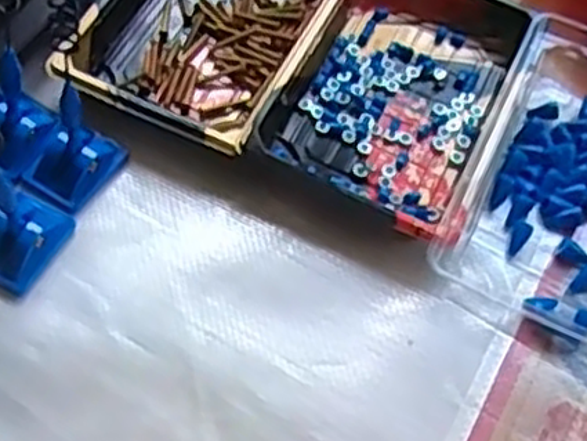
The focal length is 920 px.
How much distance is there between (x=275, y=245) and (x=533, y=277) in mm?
122

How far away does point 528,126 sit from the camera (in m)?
0.48

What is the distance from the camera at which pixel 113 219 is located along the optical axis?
433mm

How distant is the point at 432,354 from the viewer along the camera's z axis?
0.41 m

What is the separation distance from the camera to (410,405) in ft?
1.30

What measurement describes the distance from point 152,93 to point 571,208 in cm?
21.7

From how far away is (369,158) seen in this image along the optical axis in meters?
0.46

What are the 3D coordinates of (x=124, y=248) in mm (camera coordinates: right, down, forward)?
(-79, 13, 424)

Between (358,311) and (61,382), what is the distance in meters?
0.13

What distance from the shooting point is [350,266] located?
0.43 meters

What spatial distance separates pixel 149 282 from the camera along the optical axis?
0.41 metres

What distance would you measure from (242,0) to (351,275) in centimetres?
17.7

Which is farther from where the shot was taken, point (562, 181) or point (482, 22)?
point (482, 22)

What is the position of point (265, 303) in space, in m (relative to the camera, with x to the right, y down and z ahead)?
(-0.013, 0.037, 0.415)

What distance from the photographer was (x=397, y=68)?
496 mm

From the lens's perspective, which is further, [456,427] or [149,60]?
[149,60]

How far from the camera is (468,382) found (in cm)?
40.7

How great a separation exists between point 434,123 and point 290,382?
164 millimetres

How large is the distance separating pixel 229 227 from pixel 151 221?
38mm

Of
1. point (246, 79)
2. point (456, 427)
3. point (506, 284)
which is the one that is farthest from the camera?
point (246, 79)

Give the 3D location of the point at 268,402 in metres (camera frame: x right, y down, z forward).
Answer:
(-0.011, 0.077, 0.390)

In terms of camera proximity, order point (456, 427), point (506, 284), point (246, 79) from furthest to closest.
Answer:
point (246, 79) > point (506, 284) > point (456, 427)
